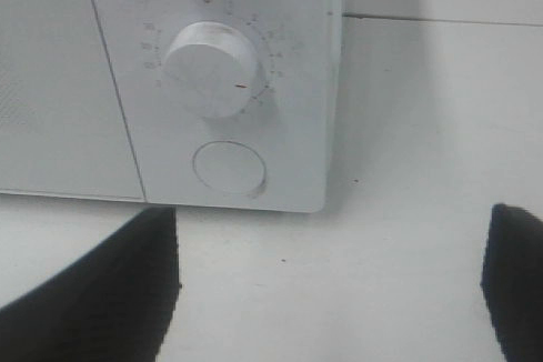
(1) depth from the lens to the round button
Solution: 27.2 centimeters.
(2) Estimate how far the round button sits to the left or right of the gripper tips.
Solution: Left: 4.6 centimeters.
